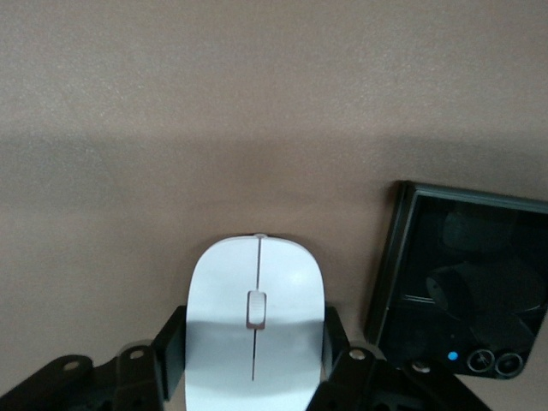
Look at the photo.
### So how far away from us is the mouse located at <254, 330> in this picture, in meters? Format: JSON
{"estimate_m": 0.137}

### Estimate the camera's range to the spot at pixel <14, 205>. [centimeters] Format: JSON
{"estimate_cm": 13.7}

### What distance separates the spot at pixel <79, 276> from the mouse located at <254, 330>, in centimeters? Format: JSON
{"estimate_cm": 8.0}

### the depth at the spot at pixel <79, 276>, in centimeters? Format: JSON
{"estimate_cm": 14.4}

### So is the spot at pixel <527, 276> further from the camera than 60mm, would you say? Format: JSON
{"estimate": true}

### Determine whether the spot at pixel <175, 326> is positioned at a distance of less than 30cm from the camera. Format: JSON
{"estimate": true}

